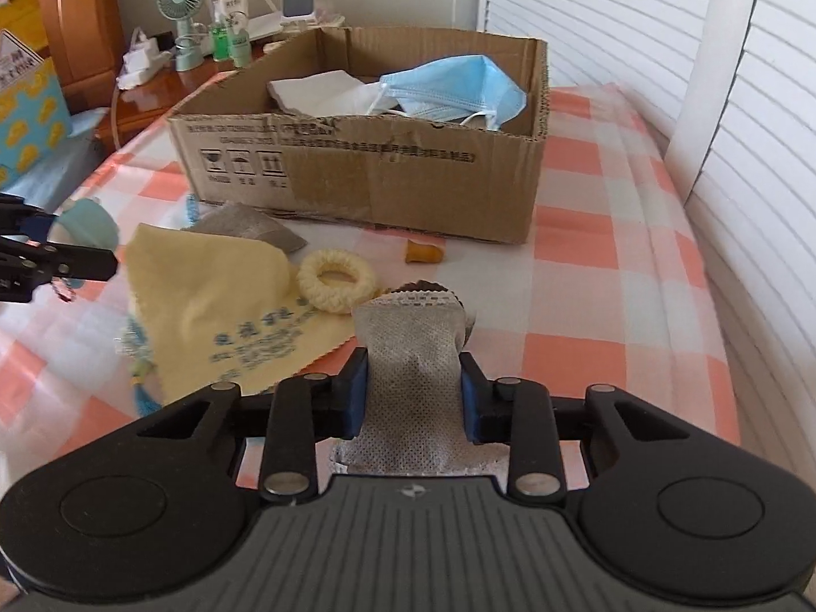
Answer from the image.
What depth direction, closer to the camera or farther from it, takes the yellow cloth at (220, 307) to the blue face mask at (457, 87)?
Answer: farther
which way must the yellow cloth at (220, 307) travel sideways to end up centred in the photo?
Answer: right
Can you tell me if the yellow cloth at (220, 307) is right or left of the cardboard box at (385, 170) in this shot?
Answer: left
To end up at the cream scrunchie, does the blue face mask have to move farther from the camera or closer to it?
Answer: closer
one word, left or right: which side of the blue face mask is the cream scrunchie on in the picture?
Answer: left
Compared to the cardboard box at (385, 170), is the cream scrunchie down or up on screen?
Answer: down
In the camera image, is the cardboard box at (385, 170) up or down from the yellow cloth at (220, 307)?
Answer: up
